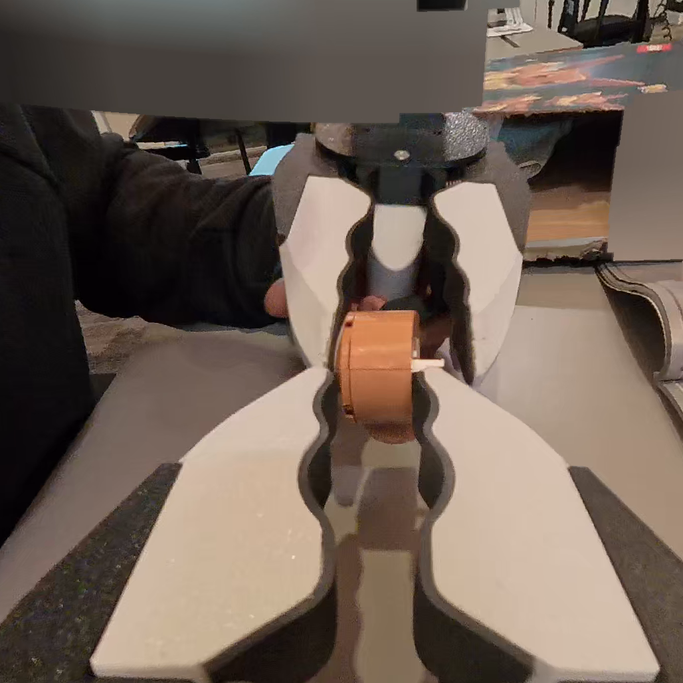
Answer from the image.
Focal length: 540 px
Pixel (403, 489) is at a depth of 227 millimetres.
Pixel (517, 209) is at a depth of 207 millimetres.
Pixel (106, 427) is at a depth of 308 millimetres.
